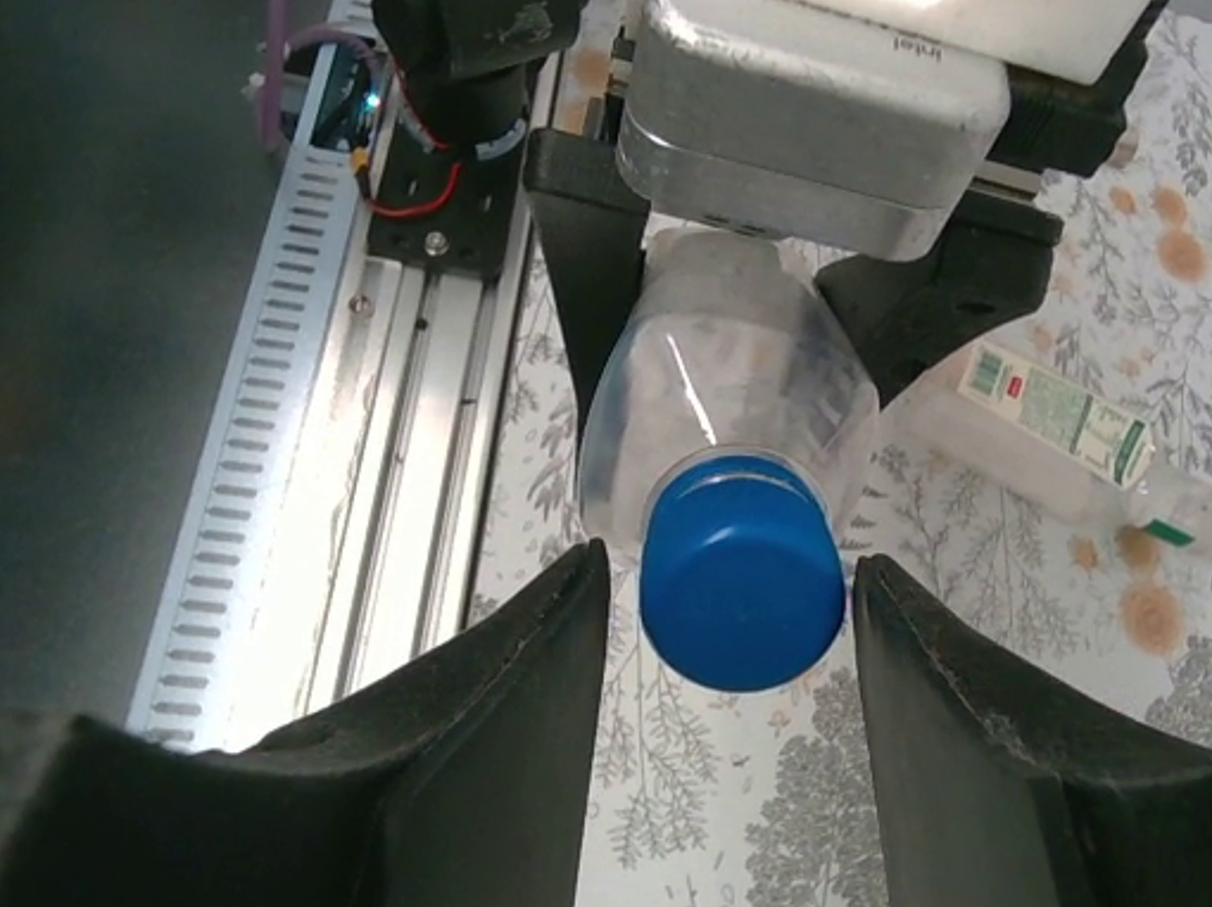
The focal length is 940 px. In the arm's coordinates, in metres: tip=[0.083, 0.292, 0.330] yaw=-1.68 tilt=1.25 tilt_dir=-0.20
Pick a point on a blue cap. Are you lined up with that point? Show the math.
Blue cap: at (737, 571)
Spot straight below the gripper: (730, 572)
Error right in the image ≈ -0.004 m
Error up in the image ≈ -0.004 m
Image right, in the arm's axes = (cos(yaw), sin(yaw)) = (cos(-1.68), sin(-1.68)) = (-0.109, -0.994)
Image up, in the arm's axes = (-sin(yaw), cos(yaw)) = (0.994, -0.109)
Move = error right × image right + error up × image up = -0.004 × (-0.109, -0.994) + (-0.004) × (0.994, -0.109) = (-0.004, 0.004) m
New position = tip + move = (0.083, 0.292) + (-0.004, 0.004) = (0.079, 0.296) m
Length of the move = √((-0.004)² + 0.004²) = 0.006 m
Lined up (within 0.02 m)? 0.006 < 0.02, so yes
